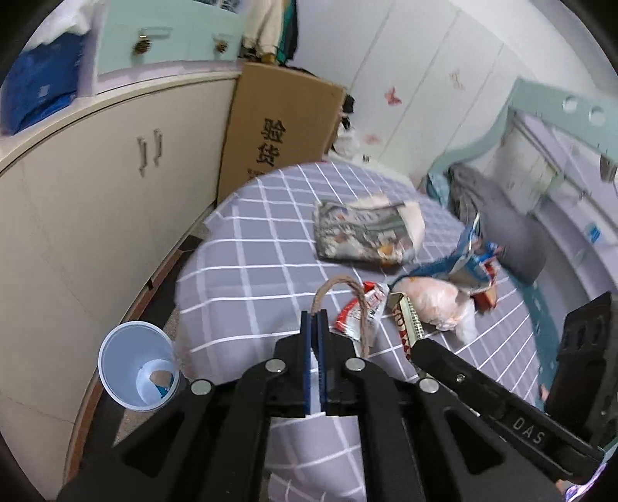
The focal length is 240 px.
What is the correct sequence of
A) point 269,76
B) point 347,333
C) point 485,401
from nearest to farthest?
point 485,401, point 347,333, point 269,76

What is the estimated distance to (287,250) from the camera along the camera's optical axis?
238 millimetres

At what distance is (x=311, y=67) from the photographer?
119.6 cm

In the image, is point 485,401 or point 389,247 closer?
point 485,401

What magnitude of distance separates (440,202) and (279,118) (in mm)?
1132

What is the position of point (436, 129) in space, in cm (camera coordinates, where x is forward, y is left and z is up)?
(133.3, -89.1, 91.1)

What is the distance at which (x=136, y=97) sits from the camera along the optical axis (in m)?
0.358

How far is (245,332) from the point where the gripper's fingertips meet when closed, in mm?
64

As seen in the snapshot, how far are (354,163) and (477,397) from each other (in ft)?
4.828

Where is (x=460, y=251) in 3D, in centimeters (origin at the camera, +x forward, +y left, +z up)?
(20.5, -15.1, 0.6)

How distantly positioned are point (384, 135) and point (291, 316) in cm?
165.7

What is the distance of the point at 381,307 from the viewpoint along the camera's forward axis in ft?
0.712

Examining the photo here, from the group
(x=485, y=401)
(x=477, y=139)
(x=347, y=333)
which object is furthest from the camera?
(x=477, y=139)

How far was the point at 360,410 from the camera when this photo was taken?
0.063 m

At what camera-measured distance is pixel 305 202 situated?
30.9 centimetres

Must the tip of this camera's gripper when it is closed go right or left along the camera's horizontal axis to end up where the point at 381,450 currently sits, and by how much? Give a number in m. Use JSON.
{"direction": "right", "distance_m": 0.017}

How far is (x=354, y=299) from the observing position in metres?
0.216

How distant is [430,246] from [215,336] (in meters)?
0.335

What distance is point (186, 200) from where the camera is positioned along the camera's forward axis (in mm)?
905

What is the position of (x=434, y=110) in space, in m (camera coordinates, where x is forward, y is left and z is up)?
(1.246, -0.855, 1.016)

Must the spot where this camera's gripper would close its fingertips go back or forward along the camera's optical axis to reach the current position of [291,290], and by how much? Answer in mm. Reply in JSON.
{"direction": "forward", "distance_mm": 76}

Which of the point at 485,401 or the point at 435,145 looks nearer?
the point at 485,401

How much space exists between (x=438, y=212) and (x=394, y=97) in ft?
4.216

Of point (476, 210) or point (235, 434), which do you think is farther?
point (476, 210)

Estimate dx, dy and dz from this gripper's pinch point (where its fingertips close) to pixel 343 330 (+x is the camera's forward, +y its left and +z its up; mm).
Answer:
(61, -28, -26)

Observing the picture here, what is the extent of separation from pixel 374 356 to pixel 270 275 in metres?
0.116

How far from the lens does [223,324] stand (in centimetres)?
16.5
